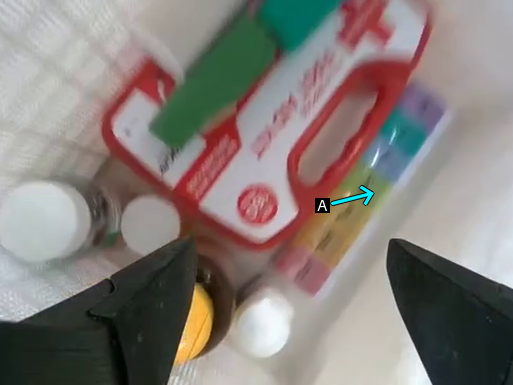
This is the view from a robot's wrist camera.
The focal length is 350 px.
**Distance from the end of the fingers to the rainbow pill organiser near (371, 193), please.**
It measures 23.4 cm.

